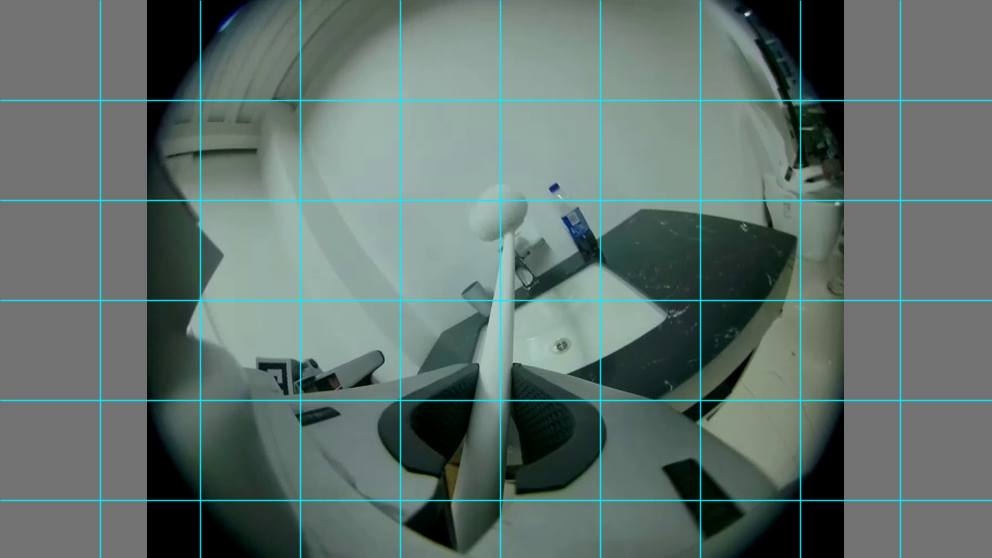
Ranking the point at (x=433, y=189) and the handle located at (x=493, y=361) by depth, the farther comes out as the point at (x=433, y=189).
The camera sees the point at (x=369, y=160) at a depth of 0.556 m.
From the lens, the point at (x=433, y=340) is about 0.805 m away.
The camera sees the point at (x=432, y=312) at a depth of 0.797 m.
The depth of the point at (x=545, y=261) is 0.647 m.
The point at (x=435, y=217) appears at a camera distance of 0.634 m.
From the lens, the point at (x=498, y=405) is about 0.083 m away.
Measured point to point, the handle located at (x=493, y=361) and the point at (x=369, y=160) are 0.948 m apart.
